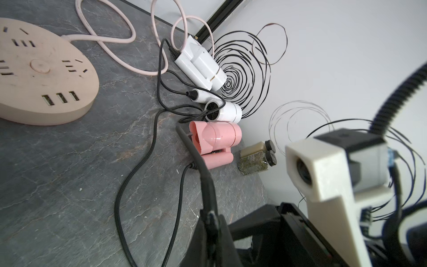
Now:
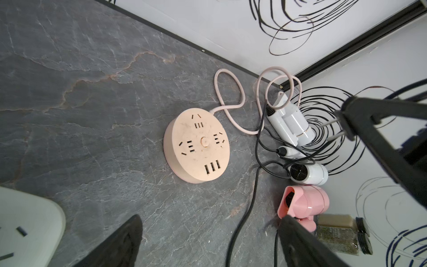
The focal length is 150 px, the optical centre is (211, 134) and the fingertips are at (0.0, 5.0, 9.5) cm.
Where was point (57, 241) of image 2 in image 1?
out of view
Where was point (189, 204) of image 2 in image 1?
[32, 151]
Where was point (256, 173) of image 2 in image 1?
[160, 116]
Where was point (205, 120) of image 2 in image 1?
[40, 39]
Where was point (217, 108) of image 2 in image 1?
[79, 36]
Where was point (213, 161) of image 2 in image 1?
[64, 91]
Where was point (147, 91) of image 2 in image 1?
out of view
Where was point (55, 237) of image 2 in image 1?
out of view
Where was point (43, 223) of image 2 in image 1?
out of view
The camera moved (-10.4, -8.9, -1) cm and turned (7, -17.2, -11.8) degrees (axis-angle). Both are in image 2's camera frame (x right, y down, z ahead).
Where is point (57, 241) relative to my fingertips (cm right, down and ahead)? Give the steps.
Same point in image 1: out of view, so can't triangulate
Depth by eye ≈ 11.2 cm
Right of the camera ≈ -11.6 cm
Down from the camera ≈ 7.5 cm
Offset = (right, down, depth) − fingertips = (-11.6, 7.5, 11.2) − (0.0, 5.0, 9.5) = (-11.6, 2.5, 1.7) cm
Between the fingers? no
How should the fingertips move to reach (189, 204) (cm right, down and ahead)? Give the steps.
Same point in image 1: (32, 151)
Lens distortion: small
Without the rotation = (32, 151) rotated by (-7, 17.2, 11.8) degrees = (112, 139)
Parallax in x = 112 − 189 = -77 px
Pixels from centre = 112 − 211 = -99 px
Depth = (focal length × move right − pixels from centre × move ahead) / parallax = (150 × (-10.4) − (-99) × (-1)) / (-77) = (-1560 − 99) / (-77) = -1659 / (-77) = 21.5 cm
Right of the camera ≈ -3.2 cm
Down from the camera ≈ 9.4 cm
Offset = (right, down, depth) − fingertips = (-3.2, 9.4, 21.5) − (0.0, 5.0, 9.5) = (-3.2, 4.4, 12.0) cm
Between the fingers? no
